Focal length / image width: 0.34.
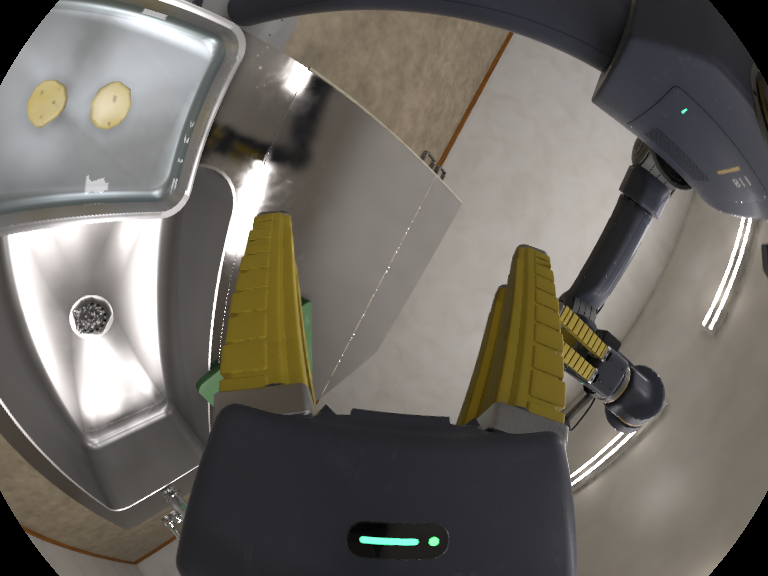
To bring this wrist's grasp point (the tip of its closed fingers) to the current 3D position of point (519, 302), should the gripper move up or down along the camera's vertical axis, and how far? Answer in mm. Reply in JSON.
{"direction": "down", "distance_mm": 24}

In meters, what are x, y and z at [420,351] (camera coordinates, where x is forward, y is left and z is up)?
(3.236, -0.463, -0.806)

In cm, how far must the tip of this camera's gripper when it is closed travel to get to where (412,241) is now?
69.0

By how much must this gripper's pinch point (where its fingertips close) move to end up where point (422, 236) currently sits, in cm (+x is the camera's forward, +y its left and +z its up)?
(73.7, -12.2, 15.9)

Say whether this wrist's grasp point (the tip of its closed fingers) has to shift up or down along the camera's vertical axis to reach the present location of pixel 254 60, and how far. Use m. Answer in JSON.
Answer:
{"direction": "up", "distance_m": 0.174}

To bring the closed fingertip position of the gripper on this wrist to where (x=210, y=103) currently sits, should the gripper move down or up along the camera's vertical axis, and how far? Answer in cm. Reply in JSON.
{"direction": "up", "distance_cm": 11.9}

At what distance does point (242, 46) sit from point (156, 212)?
0.141 metres

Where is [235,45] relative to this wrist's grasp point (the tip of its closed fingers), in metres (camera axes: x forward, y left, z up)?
(-0.037, 0.118, 0.159)

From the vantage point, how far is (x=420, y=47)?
1242 millimetres

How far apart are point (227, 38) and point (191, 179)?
0.379 ft

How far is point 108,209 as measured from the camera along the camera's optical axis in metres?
0.104

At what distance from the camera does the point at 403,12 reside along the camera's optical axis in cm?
91.4

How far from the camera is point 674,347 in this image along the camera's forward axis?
1.212m

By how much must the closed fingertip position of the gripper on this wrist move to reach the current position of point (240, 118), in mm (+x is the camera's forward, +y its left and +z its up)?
(28, 138, 133)

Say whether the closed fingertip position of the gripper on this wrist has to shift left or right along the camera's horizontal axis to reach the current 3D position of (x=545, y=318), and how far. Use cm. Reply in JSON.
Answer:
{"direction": "right", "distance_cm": 5.1}

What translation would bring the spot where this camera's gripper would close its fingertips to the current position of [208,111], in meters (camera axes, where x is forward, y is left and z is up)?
(-0.014, 0.140, 0.113)

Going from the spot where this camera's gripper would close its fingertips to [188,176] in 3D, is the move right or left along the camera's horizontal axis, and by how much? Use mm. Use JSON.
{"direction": "left", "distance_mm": 162}

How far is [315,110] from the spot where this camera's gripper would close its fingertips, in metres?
0.217

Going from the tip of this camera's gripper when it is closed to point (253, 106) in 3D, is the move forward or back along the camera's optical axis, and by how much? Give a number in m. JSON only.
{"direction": "forward", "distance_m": 0.030}
